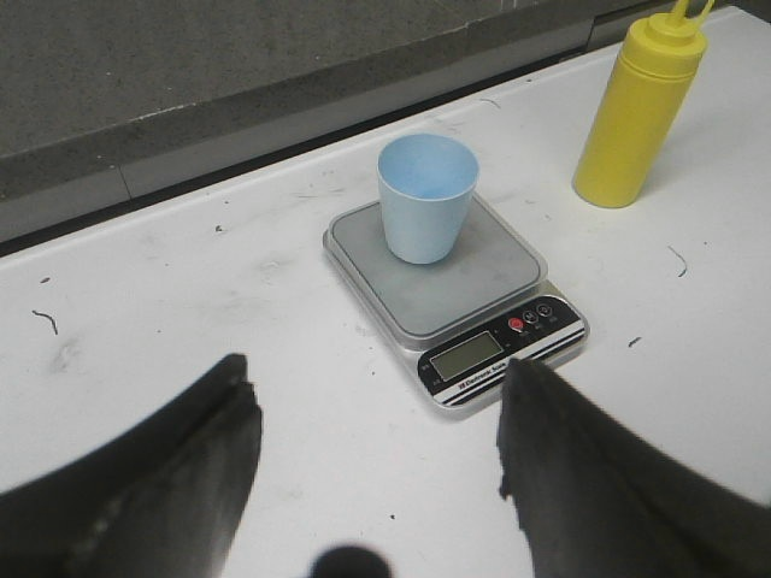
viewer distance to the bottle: 46cm
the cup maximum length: 10cm
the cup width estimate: 6cm
